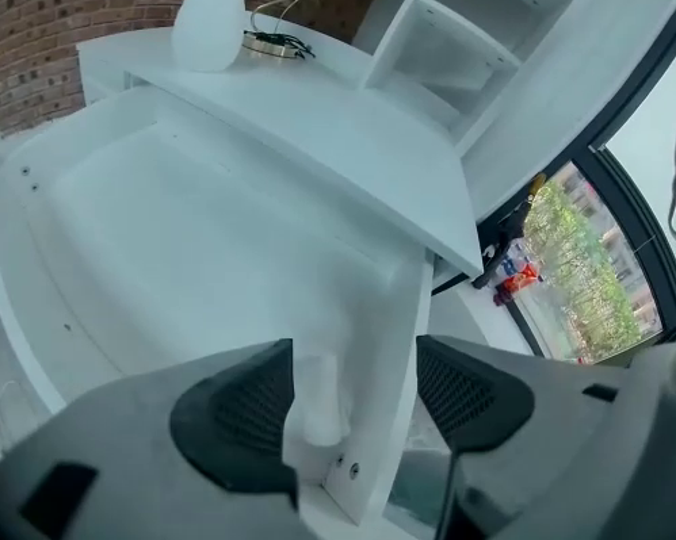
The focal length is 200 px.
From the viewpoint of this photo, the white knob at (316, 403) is 20.7 cm away.
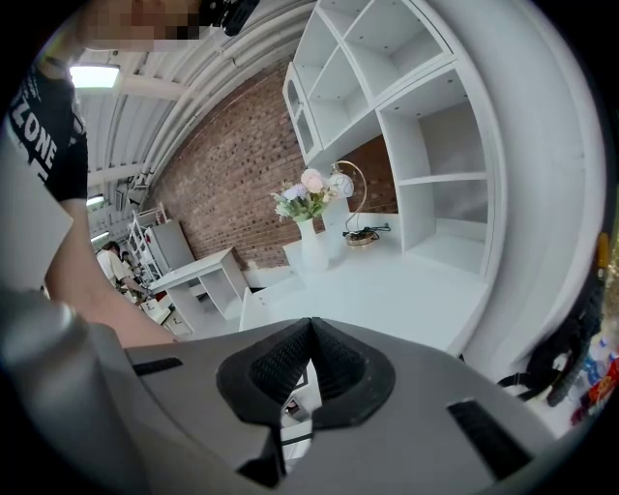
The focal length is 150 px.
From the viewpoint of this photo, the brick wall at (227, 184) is 155.0 cm away.
